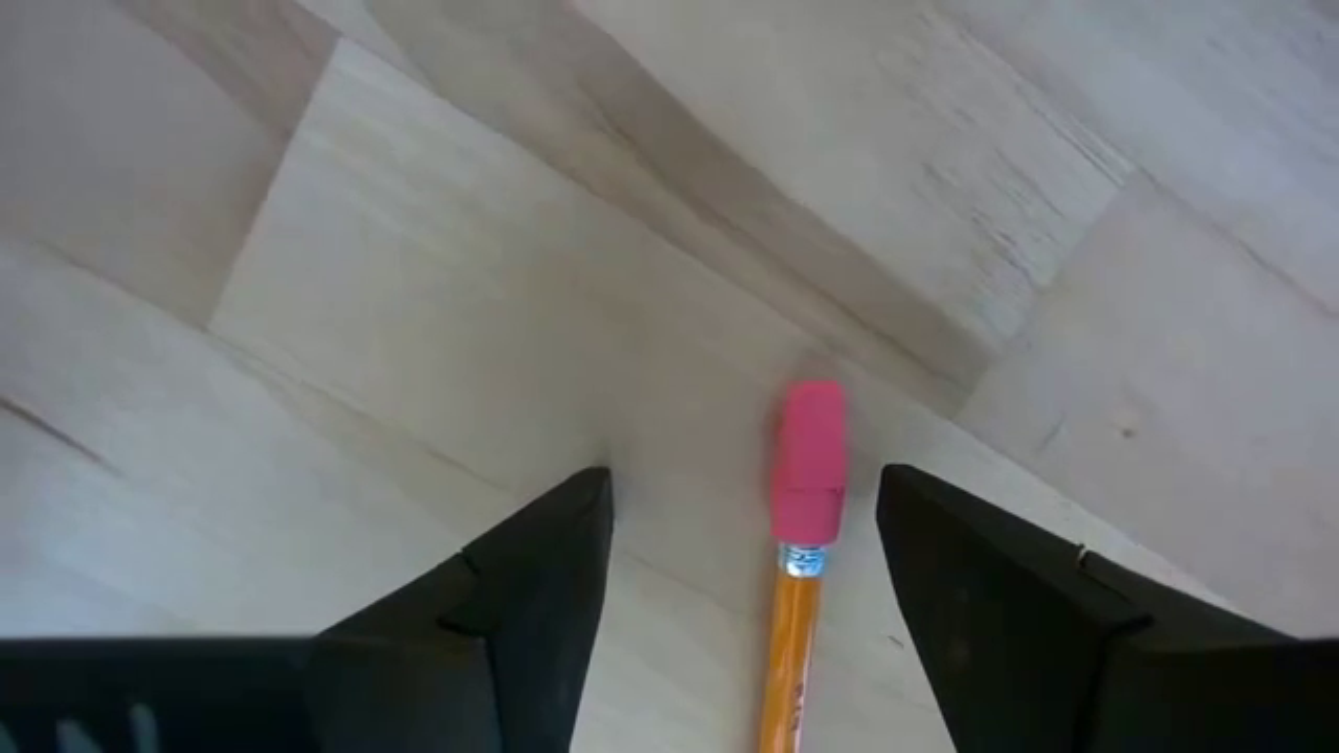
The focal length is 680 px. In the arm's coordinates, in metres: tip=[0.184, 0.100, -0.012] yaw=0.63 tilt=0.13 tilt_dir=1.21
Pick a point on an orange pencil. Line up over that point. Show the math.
Orange pencil: pixel (796, 565)
Where the gripper would land: (734, 492)
Offset right in the image ≈ 0.010 m
Offset up in the image ≈ -0.012 m
Image right, in the arm's axes = (cos(yaw), sin(yaw)) = (cos(0.63), sin(0.63)) = (0.808, 0.589)
Image up, in the arm's axes = (-sin(yaw), cos(yaw)) = (-0.589, 0.808)
Move = offset right · image right + offset up · image up = 0.010 · (0.808, 0.589) + (-0.012) · (-0.589, 0.808) = (0.015, -0.004) m
Target = tip + move = (0.184, 0.100) + (0.015, -0.004) = (0.199, 0.096) m
Length of the move = √(0.015² + (-0.004)²) = 0.016 m
Lined up before the move (within 0.02 m)? 0.016 < 0.02, so yes
